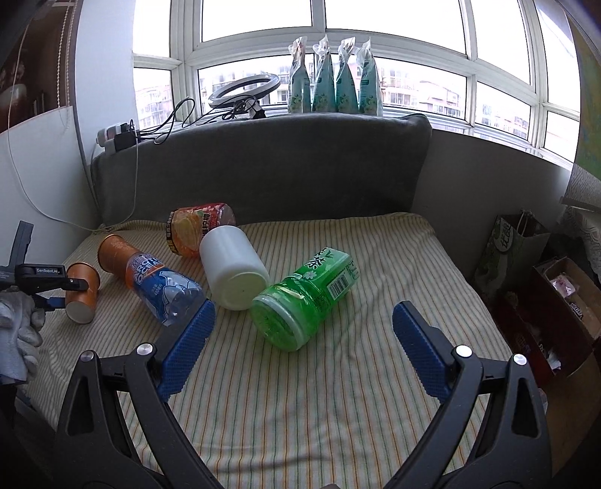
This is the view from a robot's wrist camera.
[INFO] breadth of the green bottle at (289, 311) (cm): 5.3
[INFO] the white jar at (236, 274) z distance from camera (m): 0.234
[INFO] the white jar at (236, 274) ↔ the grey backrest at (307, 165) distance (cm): 27.0
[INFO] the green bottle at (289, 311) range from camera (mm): 189
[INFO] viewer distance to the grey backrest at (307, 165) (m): 0.425
